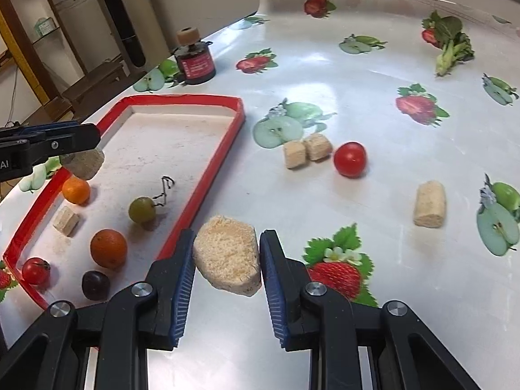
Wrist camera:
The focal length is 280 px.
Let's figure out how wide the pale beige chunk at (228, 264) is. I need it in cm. About 2.7 centimeters, judging by the image.
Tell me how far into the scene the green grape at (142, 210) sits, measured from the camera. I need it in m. About 0.254 meters from the camera.
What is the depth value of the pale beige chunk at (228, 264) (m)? About 0.103 meters.
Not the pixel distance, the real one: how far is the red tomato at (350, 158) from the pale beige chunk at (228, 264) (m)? 0.175 meters
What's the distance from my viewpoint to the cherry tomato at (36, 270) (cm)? It's roughly 22.4 centimeters from the lens.
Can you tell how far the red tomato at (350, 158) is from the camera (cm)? Estimated at 23.0 centimeters.
